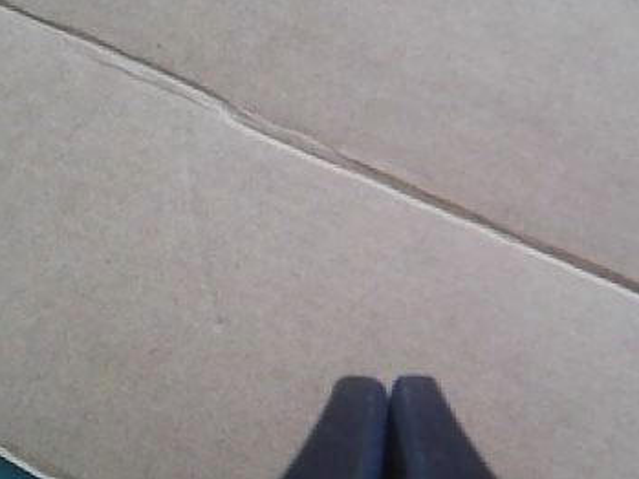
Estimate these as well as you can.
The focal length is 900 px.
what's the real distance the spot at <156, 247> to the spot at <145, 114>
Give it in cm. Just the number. 4.0
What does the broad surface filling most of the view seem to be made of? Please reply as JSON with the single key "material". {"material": "cardboard"}
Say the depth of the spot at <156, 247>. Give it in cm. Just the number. 24.1
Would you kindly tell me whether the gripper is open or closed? Closed, or nearly so
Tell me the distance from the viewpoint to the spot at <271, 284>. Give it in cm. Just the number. 23.3
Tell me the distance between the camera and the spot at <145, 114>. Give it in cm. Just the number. 25.5
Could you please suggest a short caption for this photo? Gripper above a flat, seamed surface
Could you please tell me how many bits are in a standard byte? Eight bits
